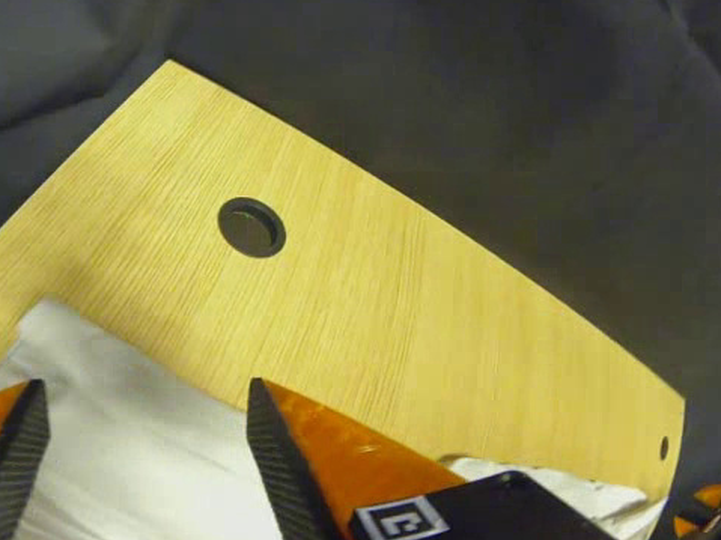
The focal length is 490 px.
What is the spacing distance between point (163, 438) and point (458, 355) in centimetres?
28.5

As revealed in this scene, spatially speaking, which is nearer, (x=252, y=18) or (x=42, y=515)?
(x=42, y=515)

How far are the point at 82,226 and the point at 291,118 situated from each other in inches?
10.30

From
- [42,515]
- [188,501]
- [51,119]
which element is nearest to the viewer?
[42,515]

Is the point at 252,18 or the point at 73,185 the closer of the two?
the point at 73,185

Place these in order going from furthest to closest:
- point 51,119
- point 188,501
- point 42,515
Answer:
point 51,119
point 188,501
point 42,515

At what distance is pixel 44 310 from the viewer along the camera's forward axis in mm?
237

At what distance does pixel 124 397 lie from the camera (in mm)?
246

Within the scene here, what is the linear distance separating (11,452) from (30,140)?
1.286 ft

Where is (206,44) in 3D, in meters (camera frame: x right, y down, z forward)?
(-0.133, -0.244, 0.395)

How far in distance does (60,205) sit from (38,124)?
0.477 feet

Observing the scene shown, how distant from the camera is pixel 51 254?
0.849 feet

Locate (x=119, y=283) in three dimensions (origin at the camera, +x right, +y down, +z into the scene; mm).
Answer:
(-153, 13, 282)

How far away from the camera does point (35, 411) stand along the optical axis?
0.113m

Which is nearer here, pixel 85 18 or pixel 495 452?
pixel 85 18

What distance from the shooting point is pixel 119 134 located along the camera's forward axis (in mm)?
339

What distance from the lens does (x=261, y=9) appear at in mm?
360

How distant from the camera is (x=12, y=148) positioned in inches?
13.54

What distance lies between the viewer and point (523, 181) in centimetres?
49.9

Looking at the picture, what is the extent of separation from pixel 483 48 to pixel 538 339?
0.360 m

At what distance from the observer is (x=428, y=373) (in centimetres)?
41.6

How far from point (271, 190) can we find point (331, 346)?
0.530 feet

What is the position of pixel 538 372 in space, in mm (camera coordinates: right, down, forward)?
(215, 134, 523)
